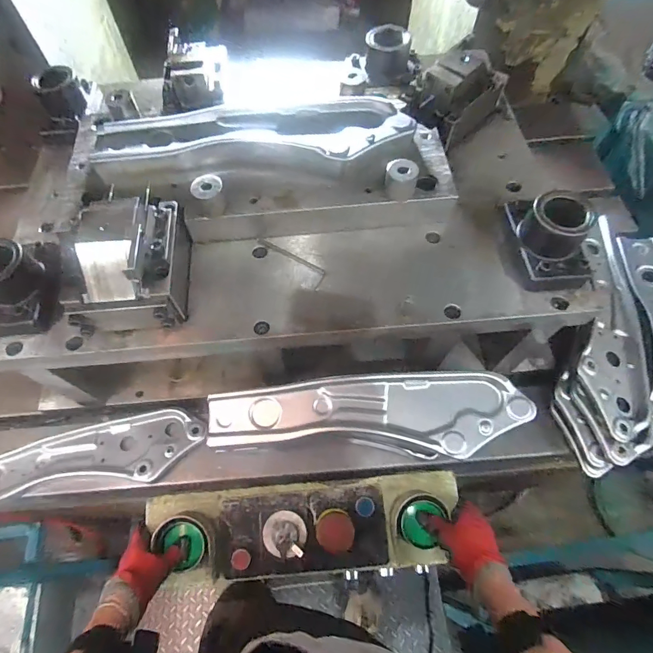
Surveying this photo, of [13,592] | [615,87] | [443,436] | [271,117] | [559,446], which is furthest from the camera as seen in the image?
[615,87]

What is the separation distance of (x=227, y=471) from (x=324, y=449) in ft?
0.536

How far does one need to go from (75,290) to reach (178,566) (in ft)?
1.381

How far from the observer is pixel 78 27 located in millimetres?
972

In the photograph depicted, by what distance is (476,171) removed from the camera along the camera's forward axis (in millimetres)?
646

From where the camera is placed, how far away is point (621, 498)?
1.598 meters

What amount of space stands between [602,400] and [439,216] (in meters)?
0.370

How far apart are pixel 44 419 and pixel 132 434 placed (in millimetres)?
177

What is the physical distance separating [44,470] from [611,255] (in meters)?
1.058

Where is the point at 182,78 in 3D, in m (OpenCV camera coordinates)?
(-0.220, -0.373, 0.611)

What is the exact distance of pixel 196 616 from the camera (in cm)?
55.3

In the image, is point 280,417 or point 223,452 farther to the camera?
point 223,452

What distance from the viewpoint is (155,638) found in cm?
46.5

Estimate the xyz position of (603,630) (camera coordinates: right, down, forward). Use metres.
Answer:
(0.913, 1.013, 1.326)

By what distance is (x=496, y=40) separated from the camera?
35.40 inches

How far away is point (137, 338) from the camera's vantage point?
1.638 ft

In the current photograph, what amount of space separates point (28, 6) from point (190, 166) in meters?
0.567

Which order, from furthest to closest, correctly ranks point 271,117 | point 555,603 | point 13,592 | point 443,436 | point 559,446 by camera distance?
point 555,603, point 13,592, point 559,446, point 271,117, point 443,436

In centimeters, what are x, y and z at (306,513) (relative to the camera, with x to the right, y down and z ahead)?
(-3.3, 29.9, 61.9)

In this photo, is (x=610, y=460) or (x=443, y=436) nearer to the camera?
(x=443, y=436)

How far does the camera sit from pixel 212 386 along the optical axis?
0.670 m

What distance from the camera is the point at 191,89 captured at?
62.3 cm

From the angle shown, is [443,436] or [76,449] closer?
[443,436]
